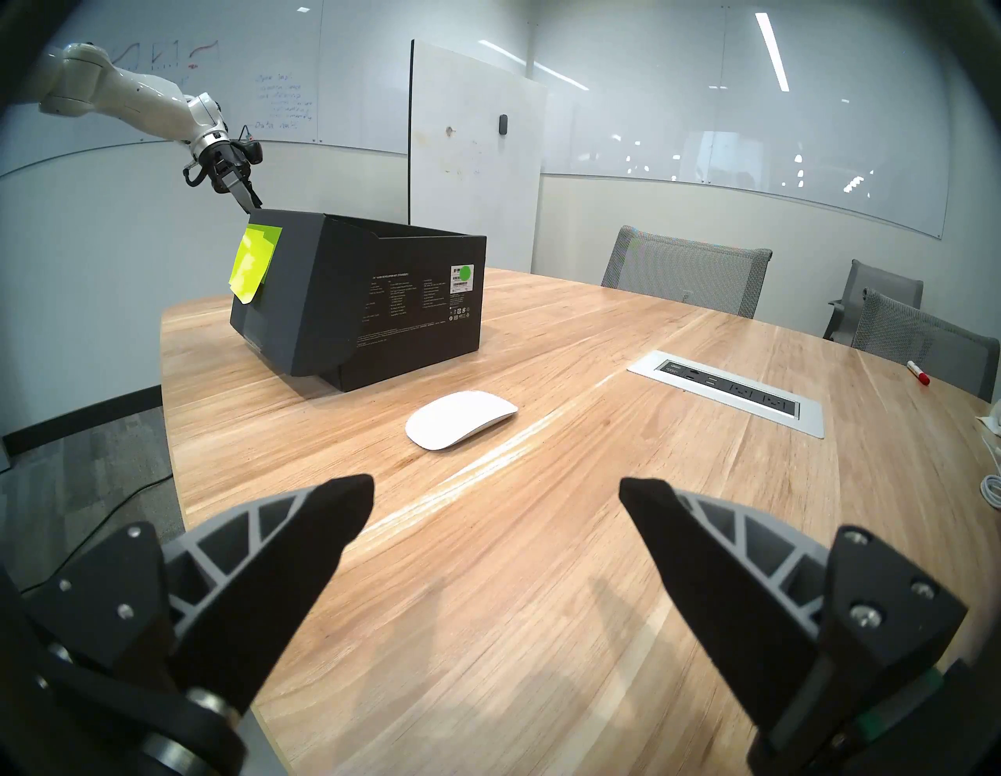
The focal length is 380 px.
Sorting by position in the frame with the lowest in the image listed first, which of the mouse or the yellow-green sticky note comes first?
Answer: The mouse.
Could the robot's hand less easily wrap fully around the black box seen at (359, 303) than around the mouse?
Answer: Yes.
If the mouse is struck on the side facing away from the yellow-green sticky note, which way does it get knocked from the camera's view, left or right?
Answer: Left.
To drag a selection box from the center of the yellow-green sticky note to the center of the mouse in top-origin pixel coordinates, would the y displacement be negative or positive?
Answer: Positive.
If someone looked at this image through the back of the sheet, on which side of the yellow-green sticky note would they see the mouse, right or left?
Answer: Left.
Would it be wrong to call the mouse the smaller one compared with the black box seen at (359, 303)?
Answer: No.
